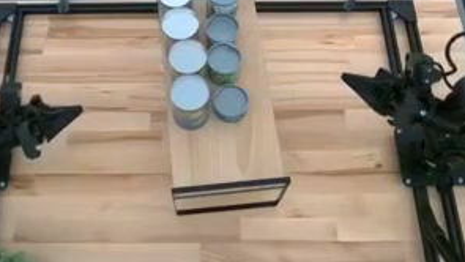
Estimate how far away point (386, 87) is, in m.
0.806
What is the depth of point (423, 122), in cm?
82.4
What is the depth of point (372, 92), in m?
0.830
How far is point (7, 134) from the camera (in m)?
0.847
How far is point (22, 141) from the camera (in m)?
0.789
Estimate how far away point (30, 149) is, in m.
0.795
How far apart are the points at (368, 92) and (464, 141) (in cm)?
22.6
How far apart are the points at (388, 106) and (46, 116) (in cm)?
56.9
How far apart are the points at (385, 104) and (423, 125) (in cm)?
7.9
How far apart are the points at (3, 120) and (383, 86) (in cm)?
63.0
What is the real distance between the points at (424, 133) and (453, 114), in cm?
16.1
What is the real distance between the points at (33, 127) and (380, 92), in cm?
57.9
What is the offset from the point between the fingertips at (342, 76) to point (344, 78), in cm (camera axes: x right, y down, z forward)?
0.1, 0.3, -0.5
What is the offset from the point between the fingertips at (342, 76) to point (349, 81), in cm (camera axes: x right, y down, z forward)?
0.9, 0.8, -0.7
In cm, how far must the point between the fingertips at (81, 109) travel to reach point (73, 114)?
1.7
